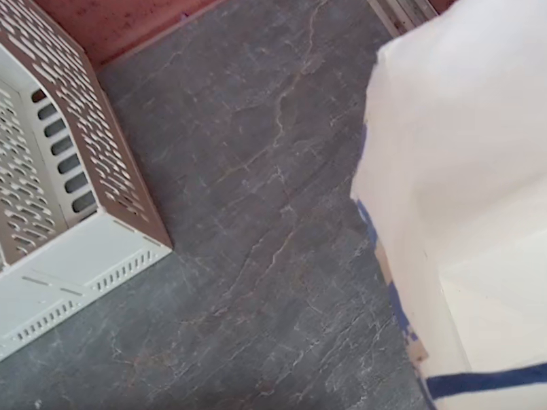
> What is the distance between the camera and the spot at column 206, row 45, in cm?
55.6 cm
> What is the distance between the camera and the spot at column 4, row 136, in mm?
551 mm
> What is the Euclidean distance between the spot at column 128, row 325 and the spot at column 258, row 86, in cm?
25.2 cm
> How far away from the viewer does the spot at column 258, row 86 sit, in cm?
51.3 cm
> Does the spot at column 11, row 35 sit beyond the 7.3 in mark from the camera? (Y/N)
Y
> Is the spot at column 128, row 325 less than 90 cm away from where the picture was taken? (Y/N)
Y
